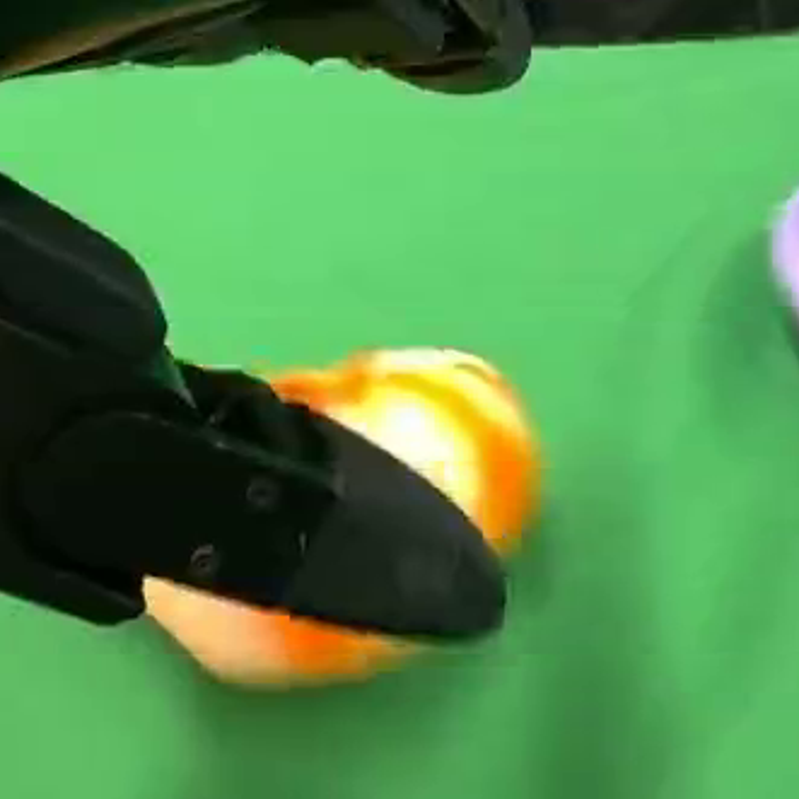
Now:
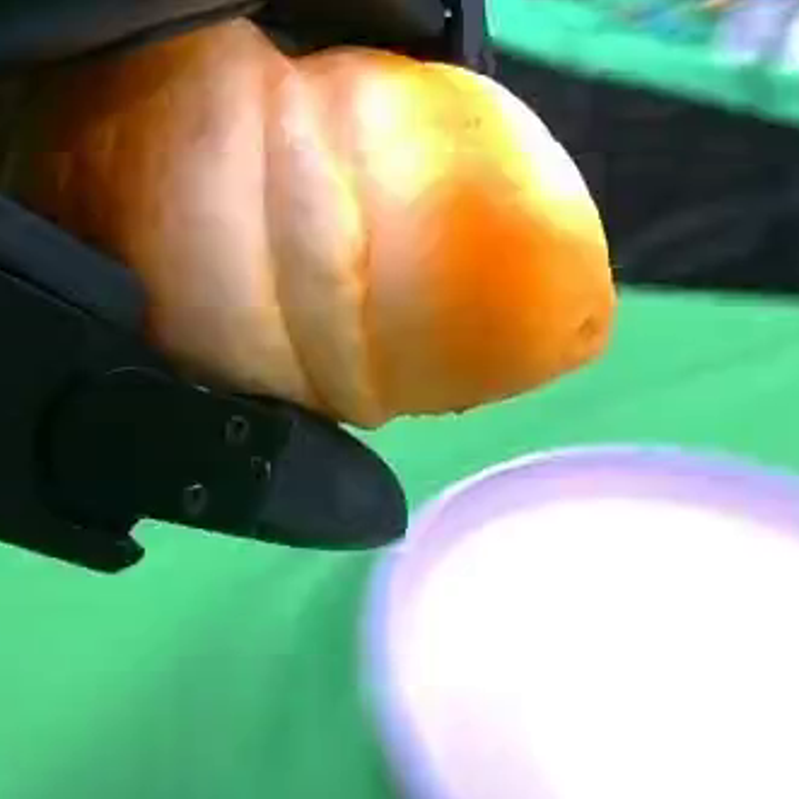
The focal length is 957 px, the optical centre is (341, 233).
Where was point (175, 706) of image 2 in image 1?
[641, 369]
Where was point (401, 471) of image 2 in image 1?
[745, 189]
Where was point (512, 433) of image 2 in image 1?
out of view
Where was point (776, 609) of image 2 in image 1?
out of view
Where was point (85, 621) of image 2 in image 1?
[532, 329]
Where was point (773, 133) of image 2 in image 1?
out of view
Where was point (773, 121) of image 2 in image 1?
out of view
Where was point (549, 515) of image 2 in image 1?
out of view
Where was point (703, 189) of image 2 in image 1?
out of view
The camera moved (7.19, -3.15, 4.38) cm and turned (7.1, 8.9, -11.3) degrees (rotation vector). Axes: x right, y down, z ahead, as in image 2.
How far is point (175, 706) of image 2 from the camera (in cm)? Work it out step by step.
Match in image 1: (641, 369)
Lens distortion: small
Without the rotation = (641, 369) rotated by (-7.1, -8.9, 11.3) degrees = (448, 528)
Shift in x = 448 − 175 = 273 px
Pixels from centre = 448 − 341 = 107 px
Depth = (focal length × move right − pixels from centre × move ahead) ÷ shift = (957 × 7.19 − 107 × 4.38) ÷ 273 = (6880.83 − 468.66) ÷ 273 = 6412.17 ÷ 273 = 23.5 cm
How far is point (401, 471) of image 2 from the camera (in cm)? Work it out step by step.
Match in image 1: (745, 189)
Lens distortion: small
Without the rotation = (745, 189) rotated by (-7.1, -8.9, 11.3) degrees = (571, 369)
Shift in x = 571 − 401 = 170 px
Pixels from centre = 571 − 341 = 230 px
Depth = (focal length × move right − pixels from centre × move ahead) ÷ shift = (957 × 7.19 − 230 × 4.38) ÷ 170 = (6880.83 − 1007.4) ÷ 170 = 5873.43 ÷ 170 = 34.5 cm
